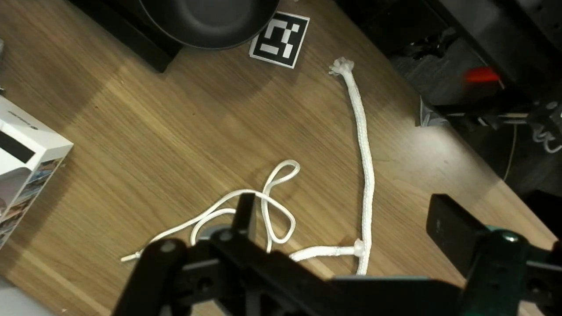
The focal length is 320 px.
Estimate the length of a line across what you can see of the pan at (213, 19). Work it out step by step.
Physical span ≈ 13.1 cm
Edges: (154, 24), (266, 24)
Span in the image = 266 - 154 = 112 px
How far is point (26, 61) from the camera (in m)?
0.43
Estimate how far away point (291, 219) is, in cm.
47.4
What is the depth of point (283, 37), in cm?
42.3
